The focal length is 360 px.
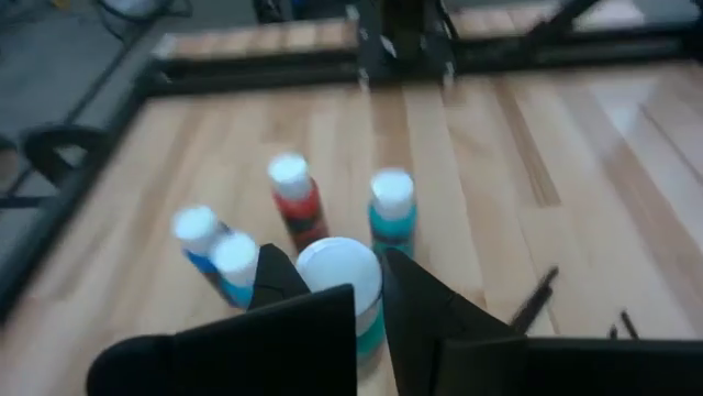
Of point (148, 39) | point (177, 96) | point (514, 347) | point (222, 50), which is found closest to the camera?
point (514, 347)

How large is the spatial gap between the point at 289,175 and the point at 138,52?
2.85m

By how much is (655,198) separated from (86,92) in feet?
9.06

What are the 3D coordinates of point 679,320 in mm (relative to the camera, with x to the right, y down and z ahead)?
(234, 85, 253)

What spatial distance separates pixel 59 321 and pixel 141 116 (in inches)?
11.32

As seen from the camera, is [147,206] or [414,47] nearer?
[147,206]

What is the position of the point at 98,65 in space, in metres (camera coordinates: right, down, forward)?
(-1.742, -0.927, 2.402)

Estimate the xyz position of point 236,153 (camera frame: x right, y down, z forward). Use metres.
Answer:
(-0.136, -0.056, 0.414)

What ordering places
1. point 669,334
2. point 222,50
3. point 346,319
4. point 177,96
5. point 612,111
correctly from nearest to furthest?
point 346,319
point 669,334
point 612,111
point 177,96
point 222,50

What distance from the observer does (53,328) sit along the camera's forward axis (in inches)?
11.63

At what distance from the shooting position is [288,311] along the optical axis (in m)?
0.05

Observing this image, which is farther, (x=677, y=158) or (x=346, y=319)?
(x=677, y=158)

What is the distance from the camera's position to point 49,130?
400 mm

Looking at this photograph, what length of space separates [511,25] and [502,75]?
0.448 feet

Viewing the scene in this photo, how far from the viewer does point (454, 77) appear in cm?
45.2

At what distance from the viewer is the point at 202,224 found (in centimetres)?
22.3

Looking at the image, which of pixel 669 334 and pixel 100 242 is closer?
pixel 669 334

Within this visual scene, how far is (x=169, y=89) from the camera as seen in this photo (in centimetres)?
49.5

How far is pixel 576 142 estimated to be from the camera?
37.4 centimetres

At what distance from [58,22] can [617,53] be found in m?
3.93

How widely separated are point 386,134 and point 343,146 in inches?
2.03

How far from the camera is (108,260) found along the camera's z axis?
0.33 meters

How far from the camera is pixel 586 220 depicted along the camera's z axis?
31.3 cm
